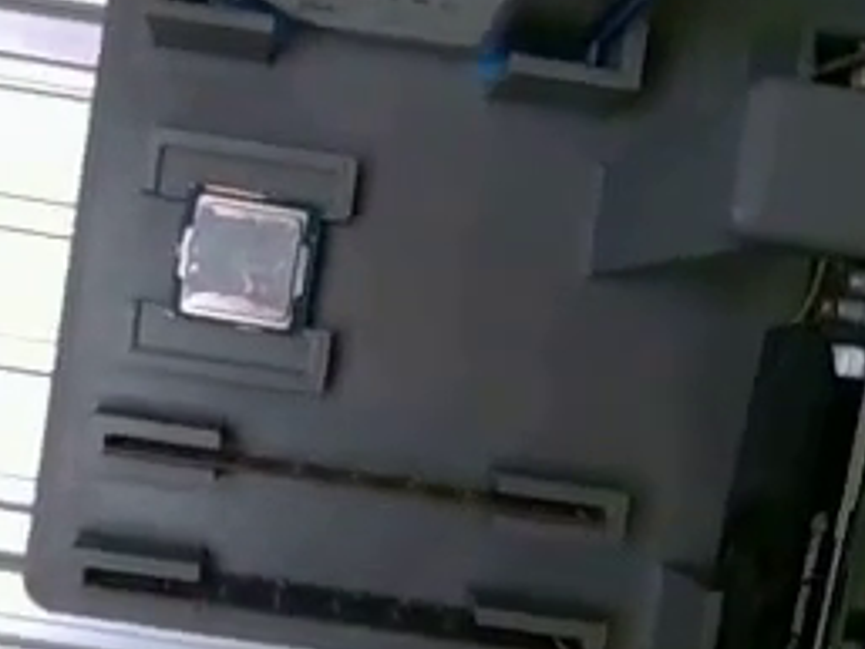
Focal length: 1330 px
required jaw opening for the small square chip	0.035m
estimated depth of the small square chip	0.358m
